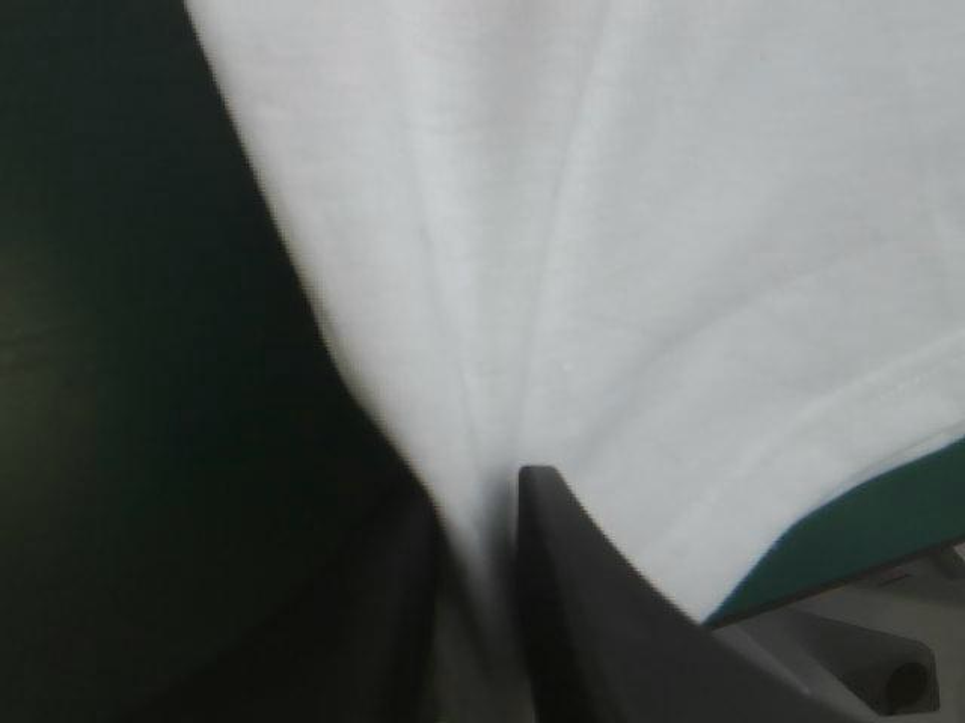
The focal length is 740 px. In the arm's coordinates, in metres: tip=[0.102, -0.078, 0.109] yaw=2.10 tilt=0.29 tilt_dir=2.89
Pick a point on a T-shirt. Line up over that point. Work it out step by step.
T-shirt: pixel (634, 226)
Where the gripper would land: (486, 520)
Gap right in the picture ≈ 0.041 m
Gap up in the picture ≈ 0.044 m
Picture right, in the arm's axes = (cos(yaw), sin(yaw)) = (cos(2.10), sin(2.10)) = (-0.505, 0.863)
Picture up, in the arm's axes = (-sin(yaw), cos(yaw)) = (-0.863, -0.505)
Move = gap right × picture right + gap up × picture up = 0.041 × (-0.505, 0.863) + 0.044 × (-0.863, -0.505) = (-0.059, 0.013) m
Target = tip + move = (0.102, -0.078) + (-0.059, 0.013) = (0.043, -0.065) m
Distance to move = √((-0.059)² + 0.013²) = 0.060 m
Lined up already (within 0.02 m)? 0.060 ≥ 0.02, so no
